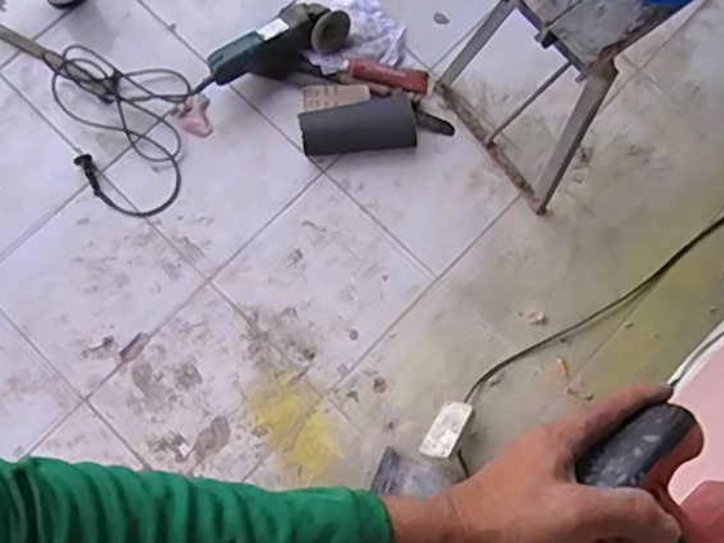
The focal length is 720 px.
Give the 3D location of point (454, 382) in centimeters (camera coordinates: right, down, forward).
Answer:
(17.3, 20.7, 134.5)

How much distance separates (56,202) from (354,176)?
60.1 cm

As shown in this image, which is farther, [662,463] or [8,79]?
[8,79]

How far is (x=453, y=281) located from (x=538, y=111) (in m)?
0.399

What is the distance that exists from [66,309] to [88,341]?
7.8cm

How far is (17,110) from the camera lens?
150.6cm

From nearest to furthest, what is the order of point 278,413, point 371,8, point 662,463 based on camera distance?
1. point 662,463
2. point 278,413
3. point 371,8

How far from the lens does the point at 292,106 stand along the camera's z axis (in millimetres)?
1423

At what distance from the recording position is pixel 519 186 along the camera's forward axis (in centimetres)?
142.8

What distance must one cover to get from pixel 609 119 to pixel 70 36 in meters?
1.180

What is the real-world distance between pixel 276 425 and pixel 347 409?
134mm

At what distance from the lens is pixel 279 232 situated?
1.389 m

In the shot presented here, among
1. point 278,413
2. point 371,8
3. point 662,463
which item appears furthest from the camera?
point 371,8

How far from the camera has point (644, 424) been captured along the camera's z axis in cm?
43.0

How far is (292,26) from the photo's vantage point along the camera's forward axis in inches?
56.01

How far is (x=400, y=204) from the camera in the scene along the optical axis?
1414mm

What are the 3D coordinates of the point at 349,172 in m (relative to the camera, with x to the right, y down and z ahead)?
(-0.024, -0.195, 1.415)

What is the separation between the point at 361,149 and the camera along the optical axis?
142.6 centimetres

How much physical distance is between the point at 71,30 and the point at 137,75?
0.765 feet

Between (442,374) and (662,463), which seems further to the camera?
(442,374)

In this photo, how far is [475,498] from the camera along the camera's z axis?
1.297 feet

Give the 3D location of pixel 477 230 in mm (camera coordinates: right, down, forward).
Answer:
(226, -80, 1406)

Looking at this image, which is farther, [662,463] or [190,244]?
[190,244]
